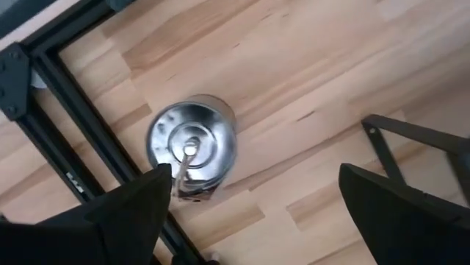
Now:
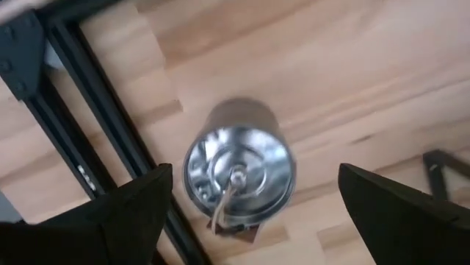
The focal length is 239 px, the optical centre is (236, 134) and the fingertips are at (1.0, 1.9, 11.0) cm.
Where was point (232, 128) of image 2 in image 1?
[180, 108]
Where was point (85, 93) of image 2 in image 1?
[68, 108]
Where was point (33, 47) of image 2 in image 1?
[21, 75]
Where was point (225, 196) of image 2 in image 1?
[182, 167]
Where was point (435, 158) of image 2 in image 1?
[372, 122]
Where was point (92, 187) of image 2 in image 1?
[81, 190]
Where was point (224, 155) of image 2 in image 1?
[178, 133]
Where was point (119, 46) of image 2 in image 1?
[92, 66]
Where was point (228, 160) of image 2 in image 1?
[182, 137]
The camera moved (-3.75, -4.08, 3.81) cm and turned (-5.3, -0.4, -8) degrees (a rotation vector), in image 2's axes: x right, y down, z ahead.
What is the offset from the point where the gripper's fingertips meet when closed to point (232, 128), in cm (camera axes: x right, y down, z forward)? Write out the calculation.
Same point in image 1: (180, 108)
Lens distortion: small
Corrected for the turn = (180, 108) rotated by (5.3, 0.4, 8) degrees = (187, 78)
Shift in y = 78 - 128 = -50 px
Pixels from centre = 78 - 134 = -56 px
Depth = (focal length × move down - pixels from centre × move ahead) / shift = (239 × (-4.08) - (-56) × 3.81) / (-50) = (-975.12 - (-213.36)) / (-50) = -761.76 / (-50) = 15.2 cm
Right of the camera = (x - centre x) × depth / focal length = (232 - 236) × 15.2 / 239 = -0.3 cm
Down from the camera = (y - centre y) × depth / focal length = (128 - 134) × 15.2 / 239 = -0.4 cm
Offset = (right, down, depth) - fingertips = (-0.3, -0.4, 15.2) - (1.0, 1.9, 11.0) = (-1.3, -2.3, 4.2) cm
Between the fingers? no
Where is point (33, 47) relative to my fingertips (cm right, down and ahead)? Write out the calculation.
Same point in image 1: (21, 75)
Lens distortion: small
Corrected for the turn = (21, 75) rotated by (5.3, 0.4, 8) degrees = (29, 21)
Shift in y = 21 - 47 = -26 px
Pixels from centre = 21 - 134 = -113 px
Depth = (focal length × move down - pixels from centre × move ahead) / shift = (239 × (-4.08) - (-113) × 3.81) / (-26) = (-975.12 - (-430.53)) / (-26) = -544.59 / (-26) = 20.9 cm
Right of the camera ≈ -18.1 cm
Down from the camera ≈ -7.7 cm
Offset = (right, down, depth) - fingertips = (-18.1, -7.7, 20.9) - (1.0, 1.9, 11.0) = (-19.1, -9.6, 9.9) cm
Between the fingers? no
